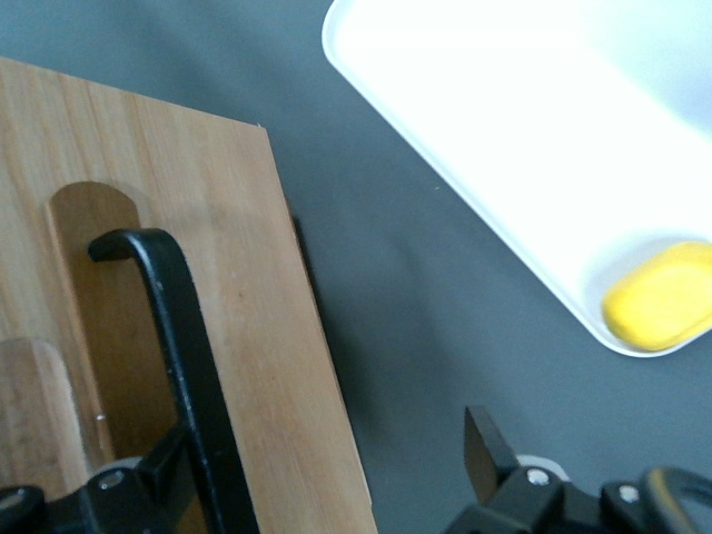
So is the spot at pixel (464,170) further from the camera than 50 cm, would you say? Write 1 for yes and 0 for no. 0
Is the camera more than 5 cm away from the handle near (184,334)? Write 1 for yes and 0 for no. 1
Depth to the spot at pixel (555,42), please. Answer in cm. ~29.9 cm.
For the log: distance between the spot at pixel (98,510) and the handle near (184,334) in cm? ~4.7 cm.
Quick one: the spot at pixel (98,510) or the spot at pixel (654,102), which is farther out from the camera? The spot at pixel (654,102).
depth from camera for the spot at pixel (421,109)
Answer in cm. ~35.6 cm.
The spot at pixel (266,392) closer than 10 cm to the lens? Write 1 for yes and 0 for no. 0
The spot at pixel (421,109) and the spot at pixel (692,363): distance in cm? ~27.0 cm.
